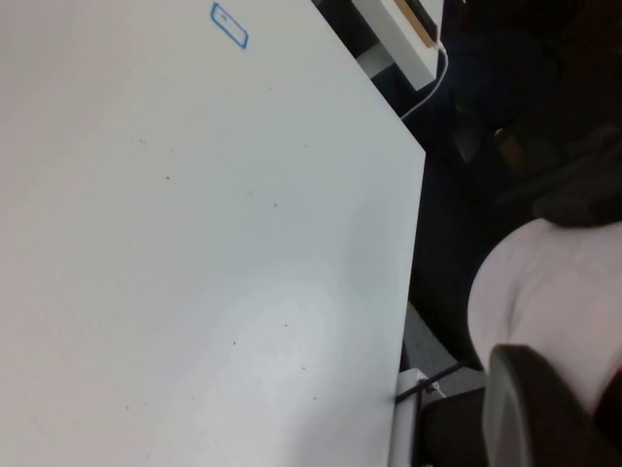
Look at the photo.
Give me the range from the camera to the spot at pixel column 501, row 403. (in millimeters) 105
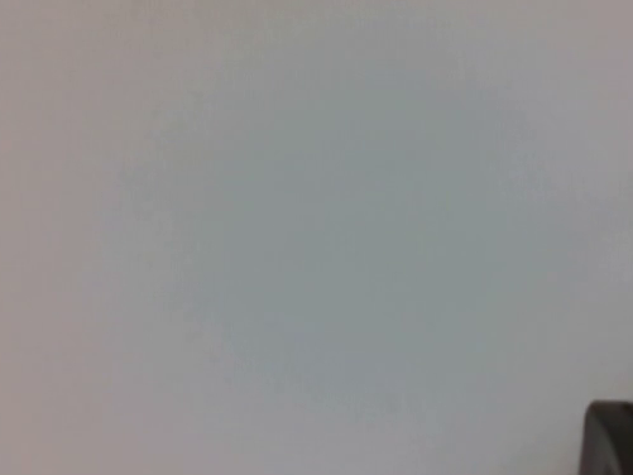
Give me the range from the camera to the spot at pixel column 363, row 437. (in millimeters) 526
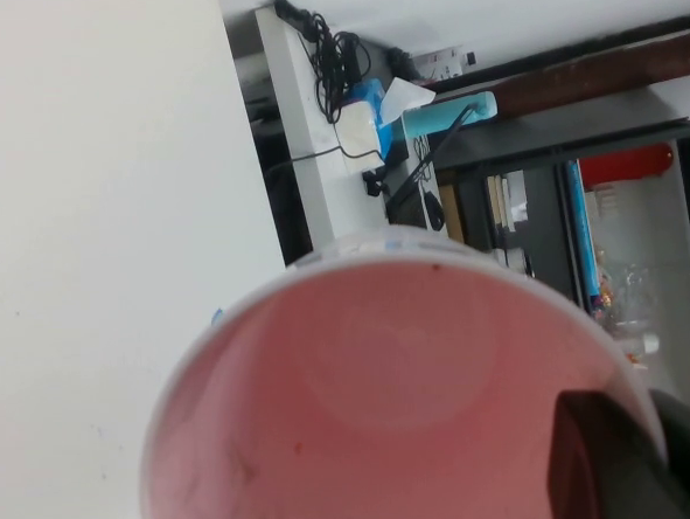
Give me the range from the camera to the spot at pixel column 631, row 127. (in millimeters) 2556
